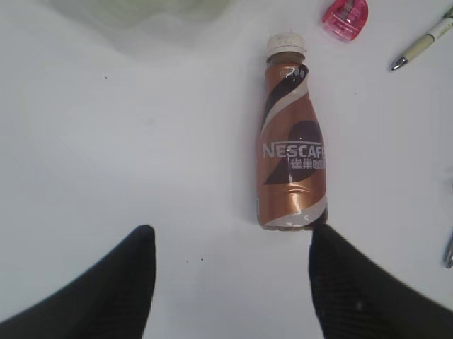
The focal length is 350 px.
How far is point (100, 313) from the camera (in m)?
0.072
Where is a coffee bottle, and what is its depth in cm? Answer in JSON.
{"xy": [290, 145], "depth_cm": 27.0}
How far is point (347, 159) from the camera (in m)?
0.335
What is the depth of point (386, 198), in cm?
33.9
